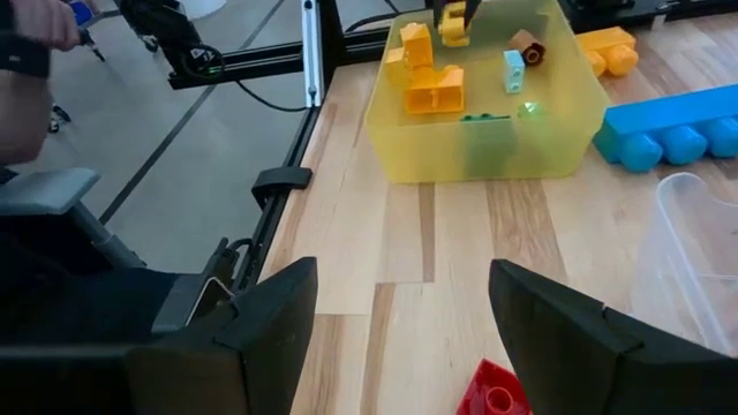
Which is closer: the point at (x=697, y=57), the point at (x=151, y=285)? the point at (x=697, y=57)
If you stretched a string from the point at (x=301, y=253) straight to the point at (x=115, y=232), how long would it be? about 1.844 m
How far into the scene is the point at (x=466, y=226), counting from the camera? about 0.302 m
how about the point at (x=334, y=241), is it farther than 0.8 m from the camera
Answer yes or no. no
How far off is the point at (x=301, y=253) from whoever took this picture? about 0.316 m
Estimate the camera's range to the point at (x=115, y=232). about 1.763 m
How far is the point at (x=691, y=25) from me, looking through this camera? about 0.449 m
